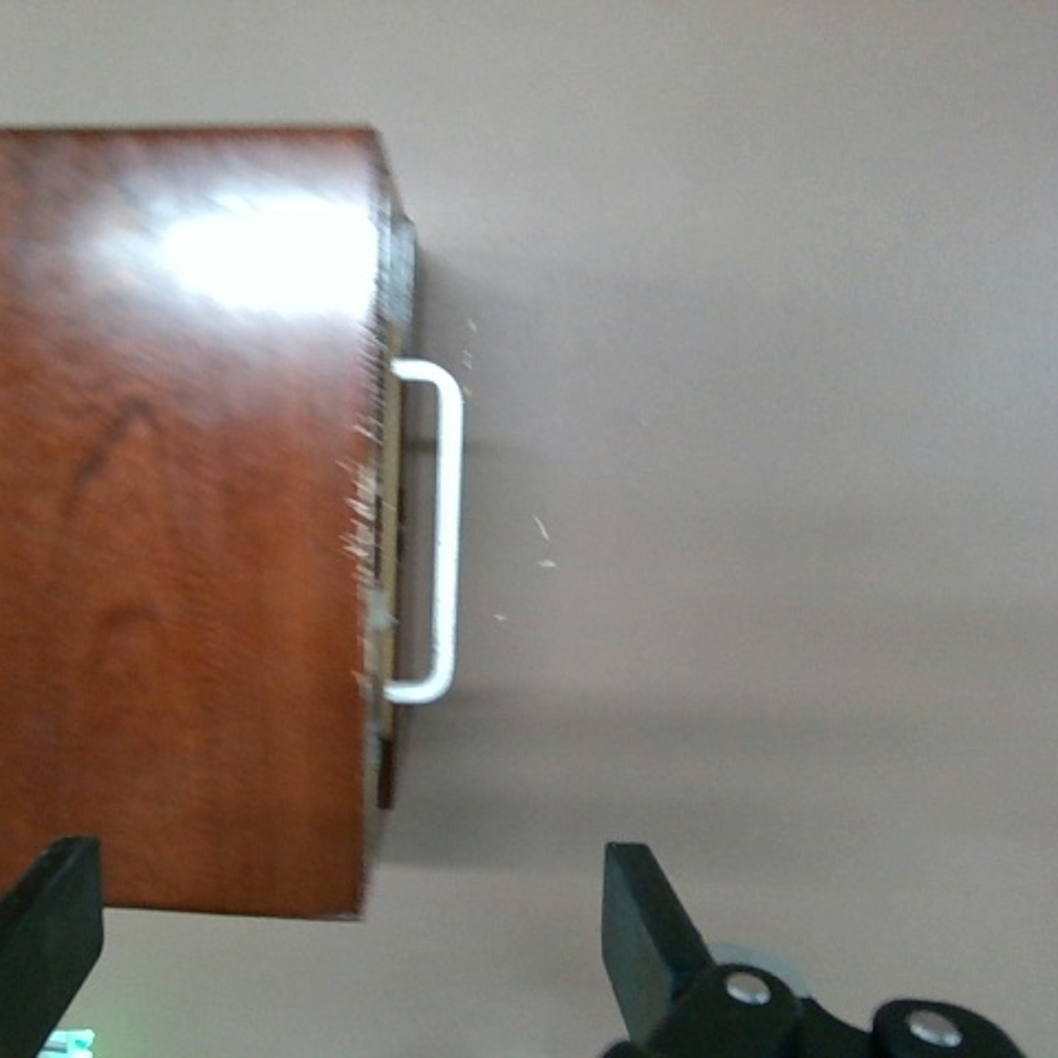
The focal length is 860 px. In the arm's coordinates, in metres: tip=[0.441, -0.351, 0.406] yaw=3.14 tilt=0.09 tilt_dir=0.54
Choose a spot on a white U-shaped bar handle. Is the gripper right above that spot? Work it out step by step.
White U-shaped bar handle: pixel (408, 693)
Spot straight below the gripper: (441, 548)
Gap right in the image ~ -0.011 m
Gap up in the image ~ -0.050 m
Image right, in the arm's axes = (cos(yaw), sin(yaw)) = (cos(3.14), sin(3.14)) = (-1.000, 0.002)
Image up, in the arm's axes = (-sin(yaw), cos(yaw)) = (-0.002, -1.000)
Move = gap right * image right + gap up * image up = -0.011 * (-1.000, 0.002) + (-0.050) * (-0.002, -1.000) = (0.011, 0.050) m
New position = tip + move = (0.441, -0.351) + (0.011, 0.050) = (0.452, -0.301) m
Length of the move = sqrt(0.011**2 + 0.050**2) = 0.051 m
Lined up (within 0.02 m)? 0.051 >= 0.02, so no
